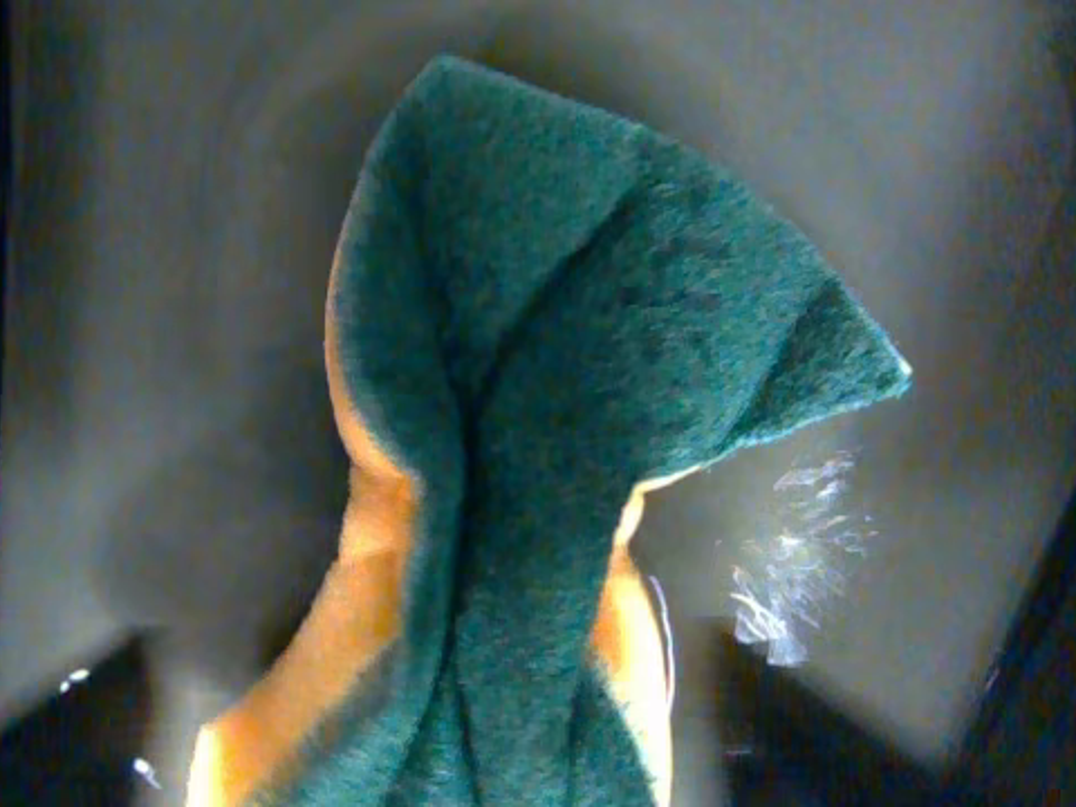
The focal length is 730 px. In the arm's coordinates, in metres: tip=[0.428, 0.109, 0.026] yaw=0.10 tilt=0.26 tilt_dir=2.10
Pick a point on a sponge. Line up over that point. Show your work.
Sponge: at (599, 326)
Spot straight below the gripper: (429, 662)
Gap right in the picture ≈ 0.021 m
Gap up in the picture ≈ 0.044 m
Picture right, in the arm's axes = (cos(yaw), sin(yaw)) = (cos(0.10), sin(0.10)) = (0.995, 0.100)
Picture up, in the arm's axes = (-sin(yaw), cos(yaw)) = (-0.100, 0.995)
Move = gap right × picture right + gap up × picture up = 0.021 × (0.995, 0.100) + 0.044 × (-0.100, 0.995) = (0.016, 0.046) m
Goal = tip + move = (0.428, 0.109) + (0.016, 0.046) = (0.444, 0.155) m
Distance to move = √(0.016² + 0.046²) = 0.049 m
Lined up already (within 0.02 m)? 0.049 ≥ 0.02, so no
